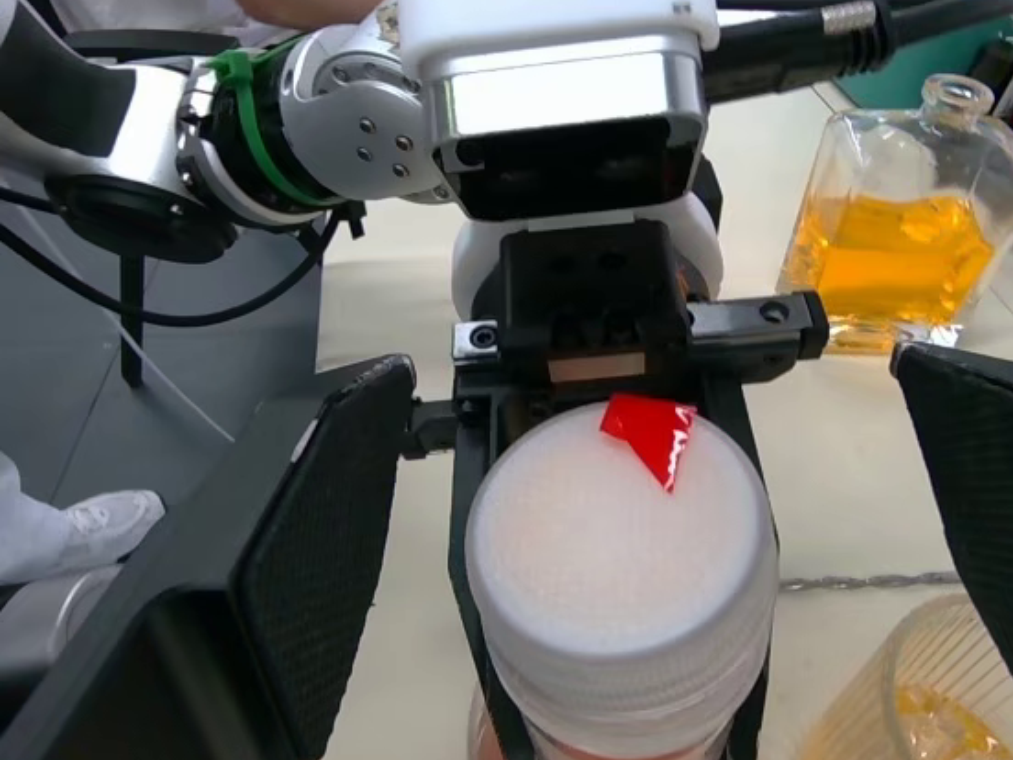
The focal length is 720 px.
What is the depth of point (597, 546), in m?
0.09
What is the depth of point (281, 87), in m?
0.23
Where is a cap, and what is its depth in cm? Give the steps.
Location: (626, 593)
Edge pixels: (470, 581), (777, 581)
Size in pixels = 777 - 470 = 307 px
Real size: about 3.7 cm
Distance = focal length * real size / size in pixels = 720 * 3.7 / 307 = 8.7 cm
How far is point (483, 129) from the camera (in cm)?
9.3
